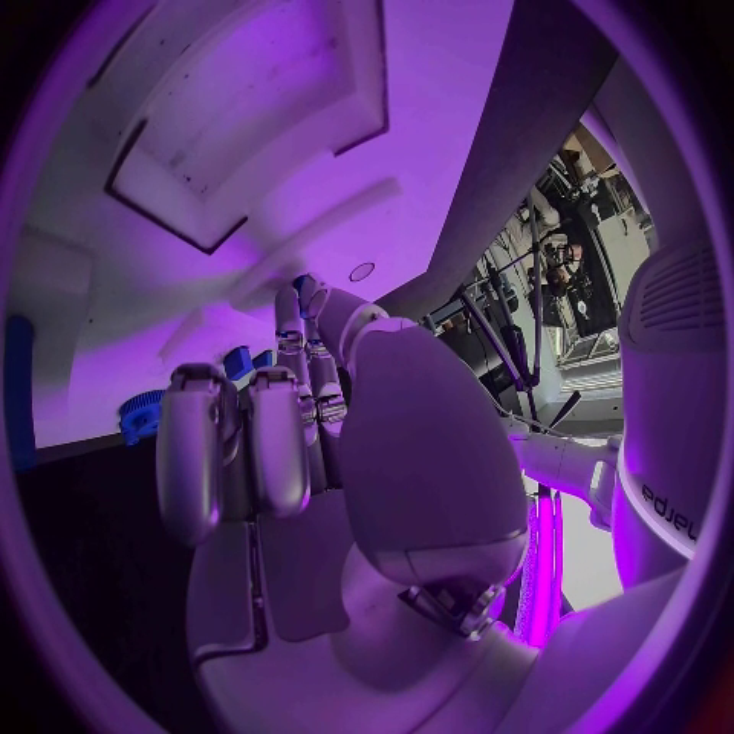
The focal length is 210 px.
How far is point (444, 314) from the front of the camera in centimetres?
127.9

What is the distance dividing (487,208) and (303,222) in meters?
0.198

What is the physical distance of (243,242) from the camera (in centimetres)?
8.0

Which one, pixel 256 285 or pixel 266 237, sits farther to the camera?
pixel 256 285

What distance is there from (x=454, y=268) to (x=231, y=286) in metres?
0.331

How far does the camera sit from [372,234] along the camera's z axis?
124mm

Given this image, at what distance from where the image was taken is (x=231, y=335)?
0.135 m

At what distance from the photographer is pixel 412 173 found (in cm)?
9.3

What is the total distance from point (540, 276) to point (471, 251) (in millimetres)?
444

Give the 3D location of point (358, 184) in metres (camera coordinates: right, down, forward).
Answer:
(-0.001, -0.070, 0.084)

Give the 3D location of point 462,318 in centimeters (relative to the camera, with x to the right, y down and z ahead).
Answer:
(74.1, -27.5, 138.2)

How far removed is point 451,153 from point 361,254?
0.264ft

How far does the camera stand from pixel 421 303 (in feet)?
1.400

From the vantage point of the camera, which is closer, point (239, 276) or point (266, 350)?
point (239, 276)

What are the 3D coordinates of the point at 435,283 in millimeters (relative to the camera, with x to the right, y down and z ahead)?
(131, -117, 341)

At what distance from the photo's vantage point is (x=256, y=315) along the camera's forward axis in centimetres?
13.3

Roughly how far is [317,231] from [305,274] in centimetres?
3.0

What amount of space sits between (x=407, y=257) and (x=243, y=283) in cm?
15.0

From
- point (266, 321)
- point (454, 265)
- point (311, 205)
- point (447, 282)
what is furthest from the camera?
point (447, 282)

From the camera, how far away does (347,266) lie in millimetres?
143

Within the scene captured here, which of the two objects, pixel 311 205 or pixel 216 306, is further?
pixel 216 306

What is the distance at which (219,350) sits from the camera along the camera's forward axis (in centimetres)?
14.1

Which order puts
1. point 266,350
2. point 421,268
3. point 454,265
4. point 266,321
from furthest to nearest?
point 454,265, point 421,268, point 266,350, point 266,321
